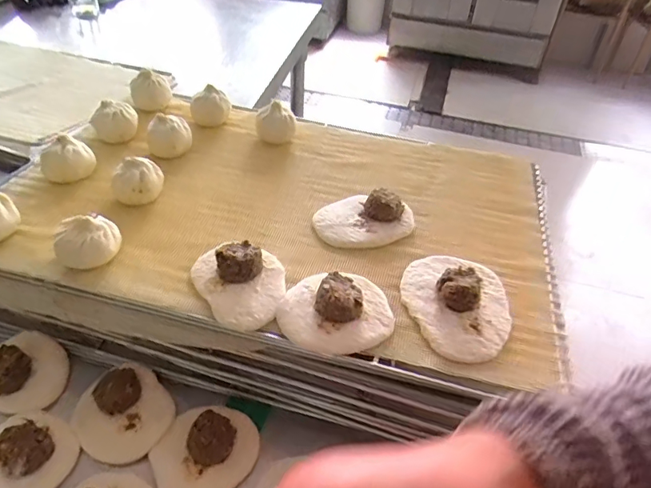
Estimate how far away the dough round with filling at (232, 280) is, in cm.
43.7
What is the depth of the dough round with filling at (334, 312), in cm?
42.6
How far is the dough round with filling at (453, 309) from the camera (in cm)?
44.5
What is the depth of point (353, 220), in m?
0.514
